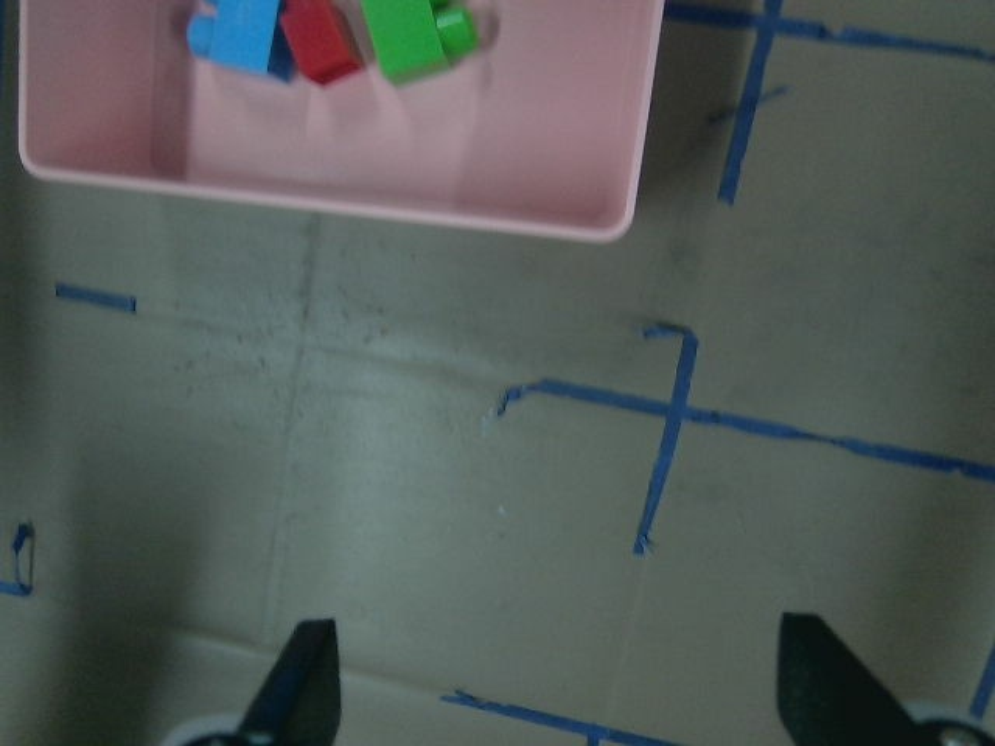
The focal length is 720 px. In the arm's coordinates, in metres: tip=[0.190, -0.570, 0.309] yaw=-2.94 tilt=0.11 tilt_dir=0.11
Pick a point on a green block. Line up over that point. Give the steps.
Green block: pixel (420, 34)
Going straight down, the gripper lands at: (574, 412)
Gap right in the image ≈ -0.084 m
Gap up in the image ≈ 0.223 m
Image right, in the arm's axes = (cos(yaw), sin(yaw)) = (cos(-2.94), sin(-2.94)) = (-0.980, -0.200)
Image up, in the arm's axes = (-sin(yaw), cos(yaw)) = (0.200, -0.980)
Move = gap right × image right + gap up × image up = -0.084 × (-0.980, -0.200) + 0.223 × (0.200, -0.980) = (0.127, -0.202) m
Target = tip + move = (0.190, -0.570) + (0.127, -0.202) = (0.317, -0.772) m
Distance to move = √(0.127² + (-0.202)²) = 0.239 m
Already lined up (within 0.02 m)? 0.239 ≥ 0.02, so no
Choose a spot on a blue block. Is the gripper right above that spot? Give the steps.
Blue block: pixel (240, 38)
Going straight down, the gripper lands at: (574, 412)
Gap right in the image ≈ -0.190 m
Gap up in the image ≈ 0.229 m
Image right, in the arm's axes = (cos(yaw), sin(yaw)) = (cos(-2.94), sin(-2.94)) = (-0.980, -0.200)
Image up, in the arm's axes = (-sin(yaw), cos(yaw)) = (0.200, -0.980)
Move = gap right × image right + gap up × image up = -0.190 × (-0.980, -0.200) + 0.229 × (0.200, -0.980) = (0.232, -0.186) m
Target = tip + move = (0.190, -0.570) + (0.232, -0.186) = (0.422, -0.756) m
Distance to move = √(0.232² + (-0.186)²) = 0.297 m
Lined up (within 0.02 m)? 0.297 ≥ 0.02, so no
